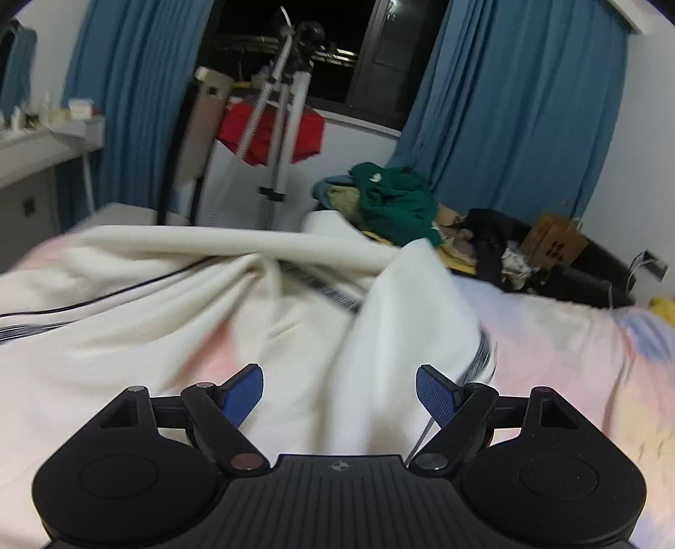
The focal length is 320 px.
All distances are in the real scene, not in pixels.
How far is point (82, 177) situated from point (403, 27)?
1997mm

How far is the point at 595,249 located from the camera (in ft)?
4.341

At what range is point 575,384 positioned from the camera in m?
0.381

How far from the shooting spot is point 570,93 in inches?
46.41

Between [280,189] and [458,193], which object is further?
[458,193]

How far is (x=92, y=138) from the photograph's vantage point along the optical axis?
41.54 inches

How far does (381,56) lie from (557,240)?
1.407 metres

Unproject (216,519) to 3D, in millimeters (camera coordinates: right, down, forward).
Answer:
(-23, 41, 44)

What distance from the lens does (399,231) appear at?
1.133m

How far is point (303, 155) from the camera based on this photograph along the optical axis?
117.7 cm

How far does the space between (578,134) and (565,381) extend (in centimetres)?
180.8

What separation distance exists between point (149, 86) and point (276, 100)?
2.928 feet

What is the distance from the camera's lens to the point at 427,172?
1511 millimetres

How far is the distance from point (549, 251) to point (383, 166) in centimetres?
105.3

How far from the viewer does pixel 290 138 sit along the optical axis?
2.990ft

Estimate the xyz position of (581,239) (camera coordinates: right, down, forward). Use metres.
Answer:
(1.354, -0.317, 1.374)

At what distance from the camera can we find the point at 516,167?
1.449m

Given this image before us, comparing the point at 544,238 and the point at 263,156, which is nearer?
the point at 263,156

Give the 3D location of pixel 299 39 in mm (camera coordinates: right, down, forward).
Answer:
(-133, -820, 762)

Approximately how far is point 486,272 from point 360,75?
122.7cm

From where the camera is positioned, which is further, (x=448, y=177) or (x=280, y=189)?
(x=448, y=177)
